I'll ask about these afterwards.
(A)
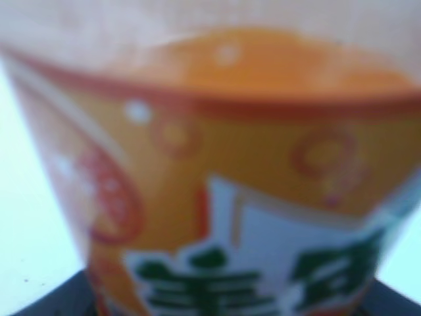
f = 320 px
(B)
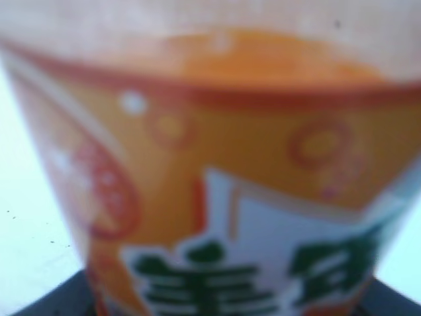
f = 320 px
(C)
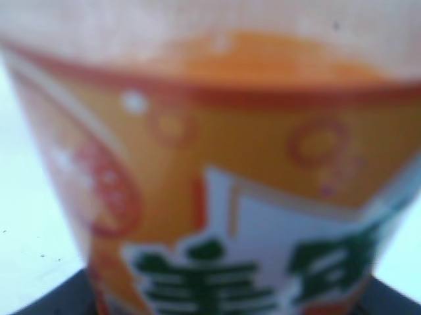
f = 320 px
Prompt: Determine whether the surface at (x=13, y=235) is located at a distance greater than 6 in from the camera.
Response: Yes.

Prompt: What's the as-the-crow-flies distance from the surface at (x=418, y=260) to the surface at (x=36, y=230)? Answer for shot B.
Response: They're about 8.7 in apart.

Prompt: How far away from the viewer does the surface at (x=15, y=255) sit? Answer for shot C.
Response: That's 7.7 in.

